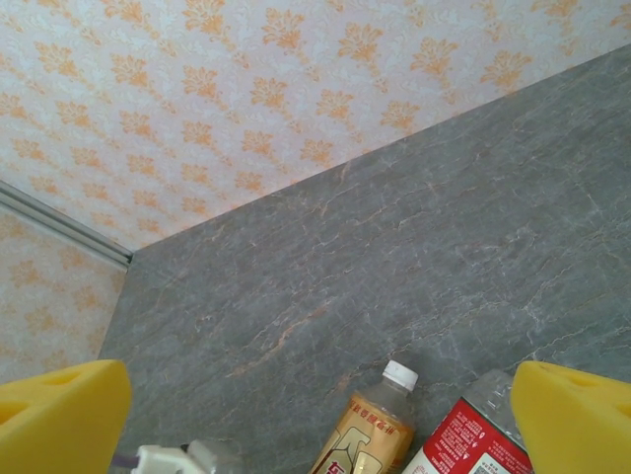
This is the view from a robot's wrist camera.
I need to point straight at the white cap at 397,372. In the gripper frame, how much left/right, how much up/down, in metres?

0.072 m to the right and 0.198 m down

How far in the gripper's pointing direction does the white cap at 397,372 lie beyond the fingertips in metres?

0.194 m

